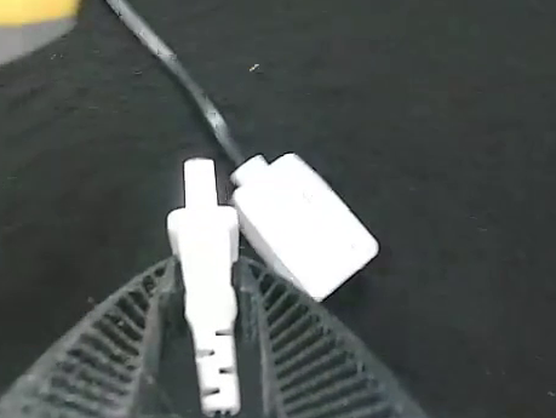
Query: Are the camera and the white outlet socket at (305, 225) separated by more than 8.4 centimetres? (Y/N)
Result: Y
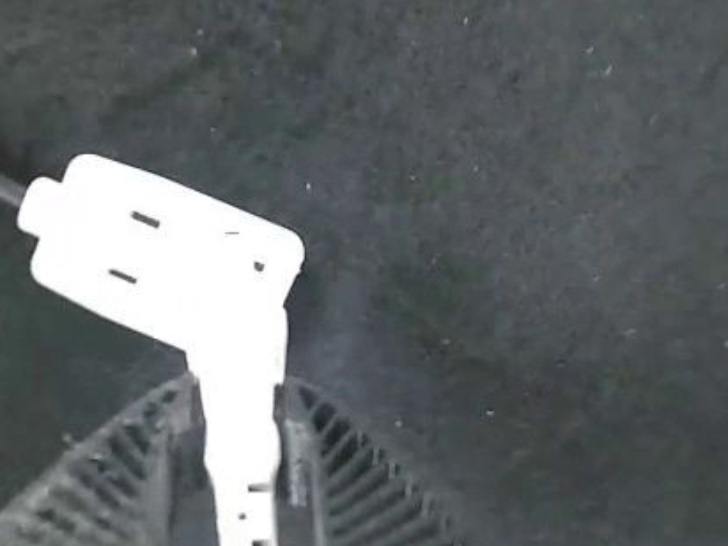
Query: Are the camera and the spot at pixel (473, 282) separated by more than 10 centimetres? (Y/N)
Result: Y
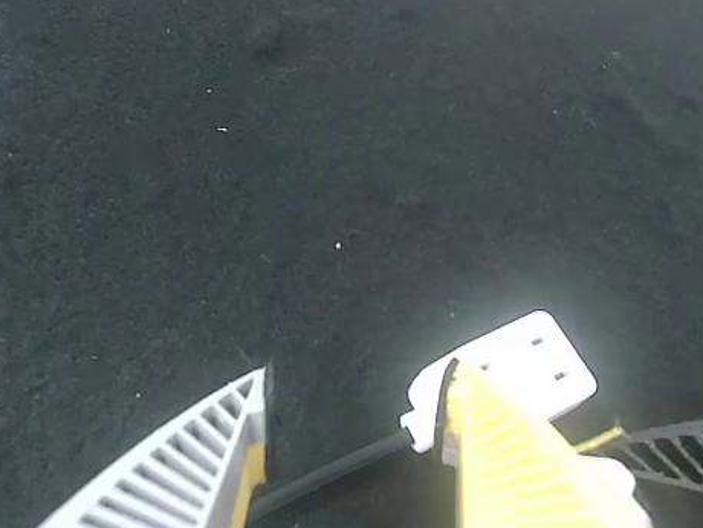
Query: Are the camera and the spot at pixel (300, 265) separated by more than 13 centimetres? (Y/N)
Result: Y
